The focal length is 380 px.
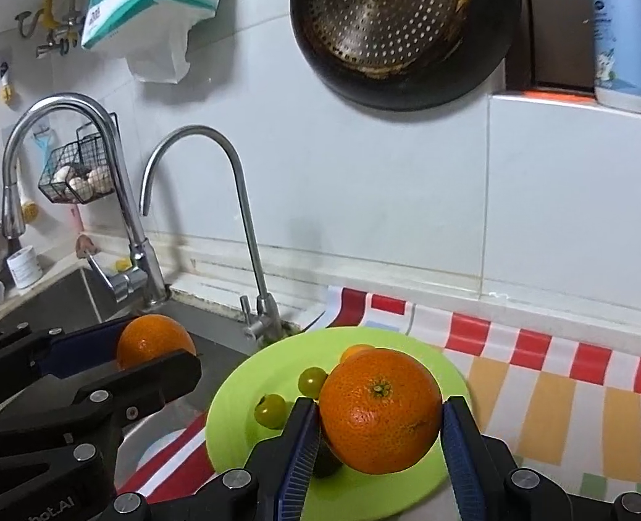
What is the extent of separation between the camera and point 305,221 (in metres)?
0.471

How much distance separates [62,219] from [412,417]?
1.135m

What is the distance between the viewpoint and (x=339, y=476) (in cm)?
24.2

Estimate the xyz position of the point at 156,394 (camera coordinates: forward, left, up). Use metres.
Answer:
(0.124, 0.062, -0.046)

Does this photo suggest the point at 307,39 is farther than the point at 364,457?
Yes

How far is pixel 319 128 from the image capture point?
0.405 metres

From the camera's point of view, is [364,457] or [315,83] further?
[315,83]

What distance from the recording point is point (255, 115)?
44.7 centimetres

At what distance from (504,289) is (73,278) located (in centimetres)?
95.5

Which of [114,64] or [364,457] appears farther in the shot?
[114,64]

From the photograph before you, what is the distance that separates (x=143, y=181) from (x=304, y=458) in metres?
0.254

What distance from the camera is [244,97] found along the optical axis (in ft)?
1.460

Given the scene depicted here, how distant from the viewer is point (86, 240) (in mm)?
892

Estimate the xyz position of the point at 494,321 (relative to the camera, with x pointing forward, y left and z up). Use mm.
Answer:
(355, -176, -60)

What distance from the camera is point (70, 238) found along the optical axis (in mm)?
929

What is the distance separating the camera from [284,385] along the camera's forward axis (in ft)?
1.115

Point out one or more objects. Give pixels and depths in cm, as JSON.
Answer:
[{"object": "green plate", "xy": [343, 502], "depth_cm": 21.4}]

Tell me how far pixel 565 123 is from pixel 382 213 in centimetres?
21.1
